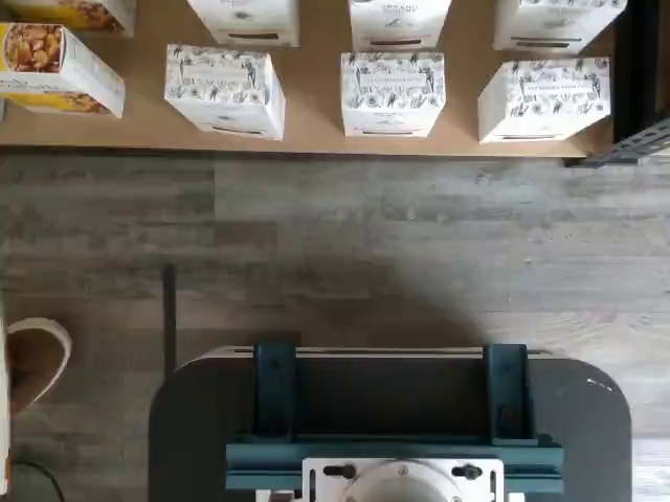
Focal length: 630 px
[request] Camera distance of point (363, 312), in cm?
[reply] 100 cm.
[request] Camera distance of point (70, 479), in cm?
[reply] 102 cm.
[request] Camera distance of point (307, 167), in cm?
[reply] 100 cm.
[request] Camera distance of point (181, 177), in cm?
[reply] 101 cm.
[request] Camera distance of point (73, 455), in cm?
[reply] 102 cm.
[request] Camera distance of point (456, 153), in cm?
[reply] 92 cm.
